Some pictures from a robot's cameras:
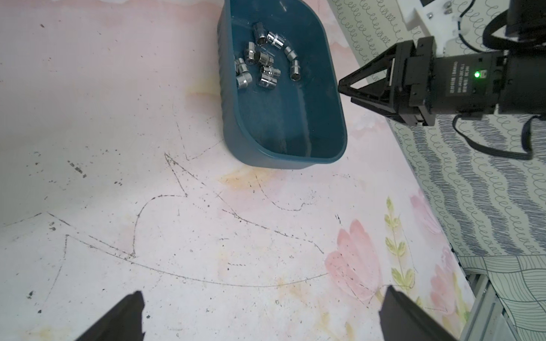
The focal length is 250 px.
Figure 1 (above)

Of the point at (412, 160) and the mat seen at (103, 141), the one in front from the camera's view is the mat seen at (103, 141).
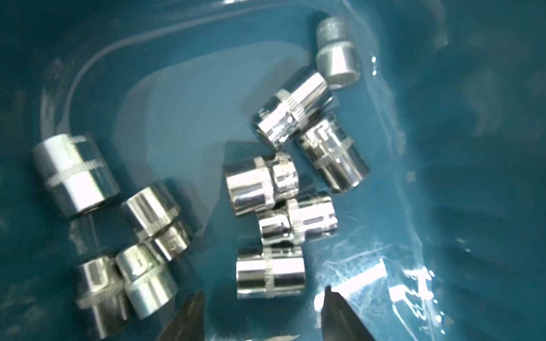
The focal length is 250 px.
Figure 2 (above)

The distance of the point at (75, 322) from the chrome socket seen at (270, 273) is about 0.07 metres.
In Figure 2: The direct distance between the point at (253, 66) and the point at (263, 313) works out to 0.10 metres.
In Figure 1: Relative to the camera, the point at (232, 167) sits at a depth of 0.31 metres.
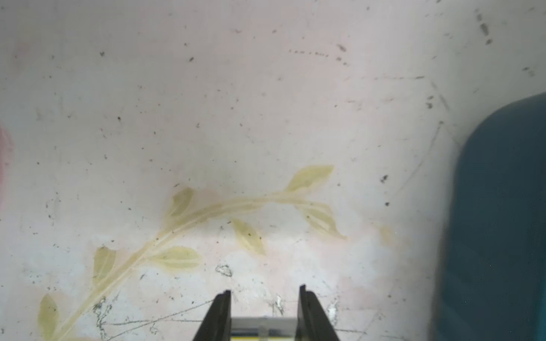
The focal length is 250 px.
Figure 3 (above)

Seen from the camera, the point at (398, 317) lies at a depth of 0.15 metres.
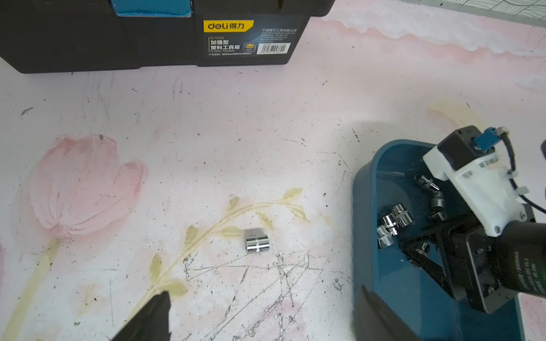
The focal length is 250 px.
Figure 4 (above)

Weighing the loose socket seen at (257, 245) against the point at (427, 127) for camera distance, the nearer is the loose socket seen at (257, 245).
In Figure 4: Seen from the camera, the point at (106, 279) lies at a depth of 0.25 metres.
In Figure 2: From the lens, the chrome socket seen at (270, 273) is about 0.09 metres away.
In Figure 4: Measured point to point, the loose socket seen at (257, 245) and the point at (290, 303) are 0.07 metres apart.
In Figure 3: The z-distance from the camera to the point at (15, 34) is 0.14 metres.
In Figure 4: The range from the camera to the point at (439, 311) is 0.32 metres.
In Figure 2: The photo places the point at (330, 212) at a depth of 0.10 metres.
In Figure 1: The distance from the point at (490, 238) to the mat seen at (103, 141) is 0.70 metres.
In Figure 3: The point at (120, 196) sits 0.14 metres from the camera.
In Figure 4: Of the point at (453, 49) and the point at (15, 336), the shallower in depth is the point at (15, 336).
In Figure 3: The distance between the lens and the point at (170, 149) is 0.14 metres.
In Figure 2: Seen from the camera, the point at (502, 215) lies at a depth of 0.09 metres.
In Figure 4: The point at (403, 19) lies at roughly 0.45 metres from the camera.
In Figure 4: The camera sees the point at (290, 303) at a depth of 0.29 metres.
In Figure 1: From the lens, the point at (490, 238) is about 0.54 metres away.
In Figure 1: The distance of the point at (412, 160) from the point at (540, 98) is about 0.40 metres.
